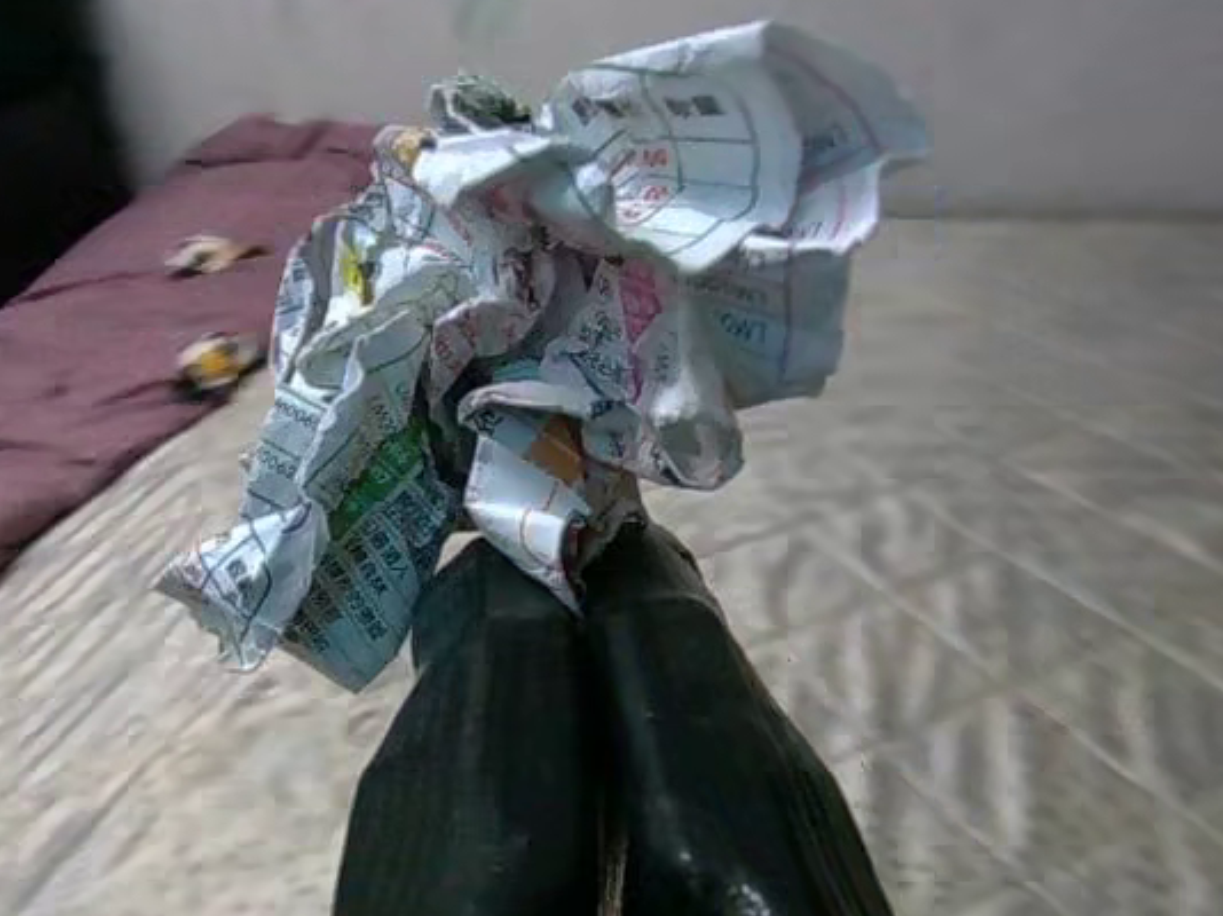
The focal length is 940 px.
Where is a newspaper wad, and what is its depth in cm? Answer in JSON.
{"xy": [537, 321], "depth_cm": 9.3}
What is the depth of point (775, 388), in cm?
8.4
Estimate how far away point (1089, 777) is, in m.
0.475
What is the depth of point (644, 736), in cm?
6.4
